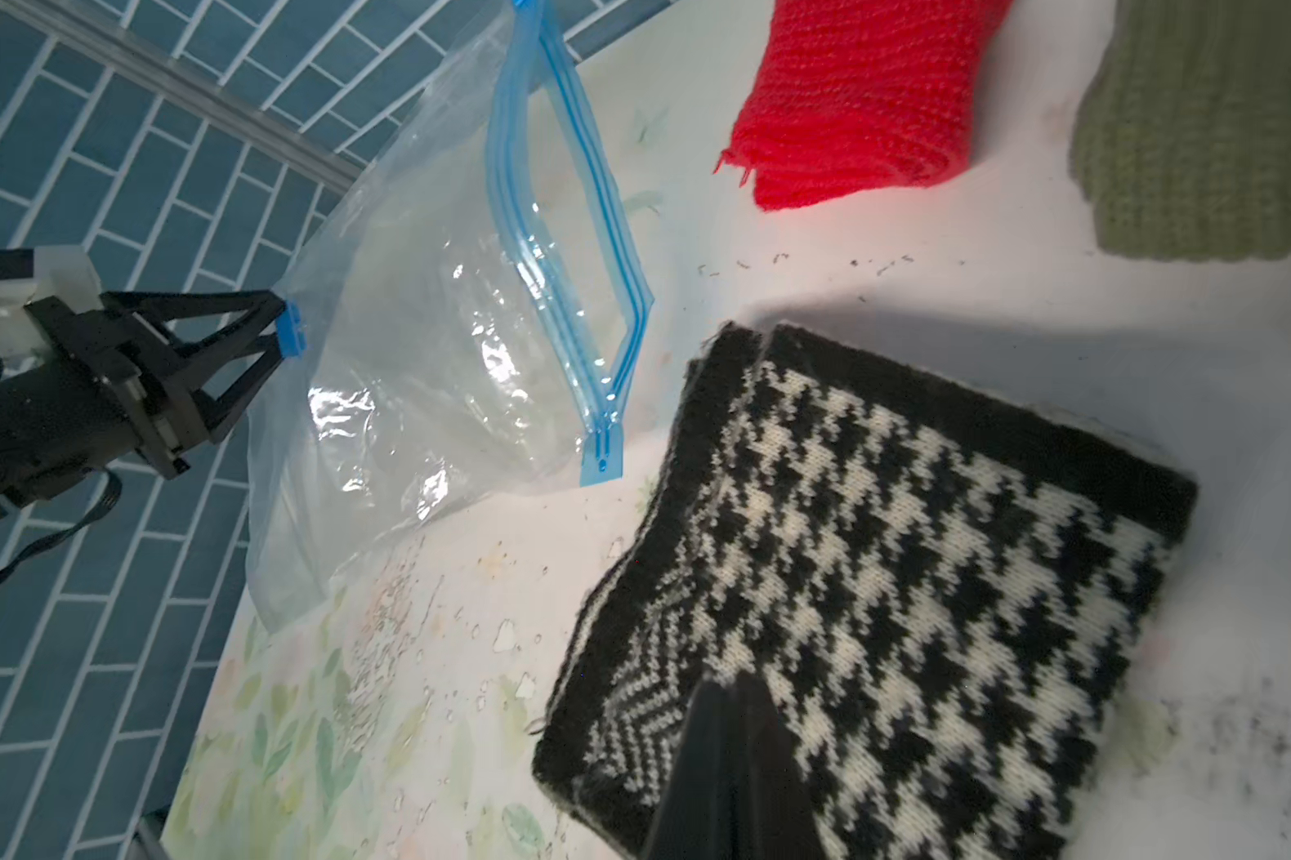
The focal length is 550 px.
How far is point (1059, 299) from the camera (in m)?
0.216
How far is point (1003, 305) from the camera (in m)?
0.227
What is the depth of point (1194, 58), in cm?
17.0
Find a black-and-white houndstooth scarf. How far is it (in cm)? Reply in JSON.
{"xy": [900, 545], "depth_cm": 17.8}
